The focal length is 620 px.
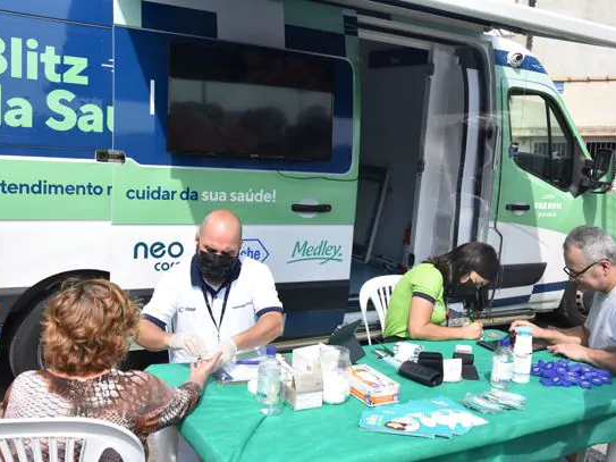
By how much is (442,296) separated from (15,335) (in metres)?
2.34

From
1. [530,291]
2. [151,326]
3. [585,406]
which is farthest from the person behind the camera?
[530,291]

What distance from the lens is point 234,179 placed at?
3.71 metres

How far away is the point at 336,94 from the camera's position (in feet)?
13.1

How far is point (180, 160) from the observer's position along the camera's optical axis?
3.55 m

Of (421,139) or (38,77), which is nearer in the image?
(38,77)

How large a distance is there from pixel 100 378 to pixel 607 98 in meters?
16.0

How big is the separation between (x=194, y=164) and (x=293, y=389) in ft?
6.13

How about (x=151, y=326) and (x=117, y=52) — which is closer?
(x=151, y=326)

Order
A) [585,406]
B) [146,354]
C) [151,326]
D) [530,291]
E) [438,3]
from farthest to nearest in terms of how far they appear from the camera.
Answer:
[530,291]
[146,354]
[438,3]
[151,326]
[585,406]

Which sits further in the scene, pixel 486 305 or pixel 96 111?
pixel 486 305

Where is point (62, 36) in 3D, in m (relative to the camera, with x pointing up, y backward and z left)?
(1.00, -3.18, 1.26)

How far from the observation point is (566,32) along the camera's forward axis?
13.0ft

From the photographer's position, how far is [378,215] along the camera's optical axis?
5.97 meters

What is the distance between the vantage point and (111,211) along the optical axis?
3409 millimetres

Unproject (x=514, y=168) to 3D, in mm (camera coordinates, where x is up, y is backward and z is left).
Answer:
(491, -4896, -1624)

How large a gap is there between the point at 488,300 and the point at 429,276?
1.82m

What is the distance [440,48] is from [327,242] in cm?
184

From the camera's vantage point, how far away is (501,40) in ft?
15.7

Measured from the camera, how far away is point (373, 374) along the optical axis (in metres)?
2.38

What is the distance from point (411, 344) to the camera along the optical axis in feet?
9.25

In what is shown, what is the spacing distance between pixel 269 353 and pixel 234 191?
1626 millimetres

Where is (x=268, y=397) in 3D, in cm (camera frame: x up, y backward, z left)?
(-56, -207, 13)
